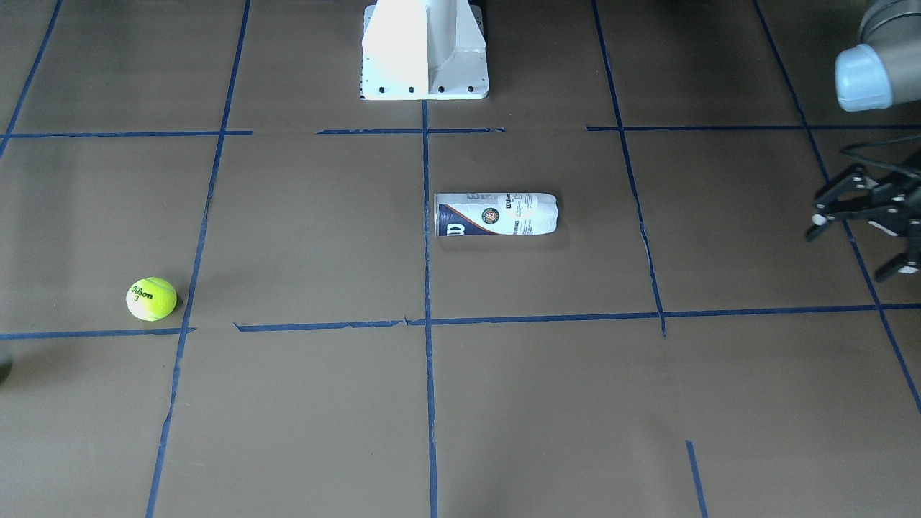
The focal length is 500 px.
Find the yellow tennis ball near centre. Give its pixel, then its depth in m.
(148, 299), 0.767 m
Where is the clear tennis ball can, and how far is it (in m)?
(455, 214), 0.842 m
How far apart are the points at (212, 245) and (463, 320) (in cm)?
46.1
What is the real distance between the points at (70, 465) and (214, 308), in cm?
29.0
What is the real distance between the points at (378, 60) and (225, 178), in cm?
39.5
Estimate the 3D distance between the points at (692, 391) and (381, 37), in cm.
90.1
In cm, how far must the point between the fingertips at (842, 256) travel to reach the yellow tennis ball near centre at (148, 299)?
97.5
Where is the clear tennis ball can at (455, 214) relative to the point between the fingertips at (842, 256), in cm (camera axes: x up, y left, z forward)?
7.4, 48.9, 21.6
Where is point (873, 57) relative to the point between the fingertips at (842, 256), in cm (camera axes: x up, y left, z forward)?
22.2, 1.8, -6.9
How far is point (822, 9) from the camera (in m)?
1.19
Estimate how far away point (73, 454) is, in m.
0.73
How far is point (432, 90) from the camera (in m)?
1.01
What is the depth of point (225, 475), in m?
0.72
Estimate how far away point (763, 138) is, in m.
1.02
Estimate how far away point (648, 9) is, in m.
1.17
